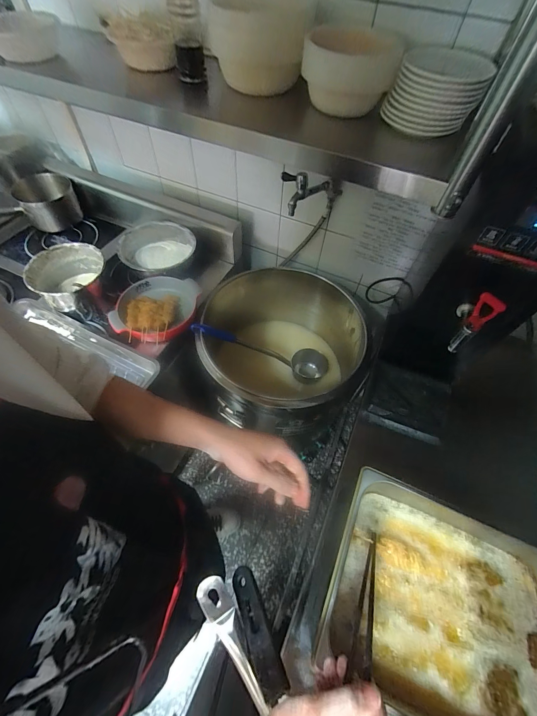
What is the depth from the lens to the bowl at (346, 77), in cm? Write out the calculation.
Opposite edges: (300, 70), (398, 70)
True size parallel to the image plane ≈ 17.3 cm
Size in pixels = 398 − 300 = 98 px
Focal length ≈ 300 px
Distance from the camera = focal length × true size ÷ size in pixels = 300 × 17.3 ÷ 98 = 53.0 cm
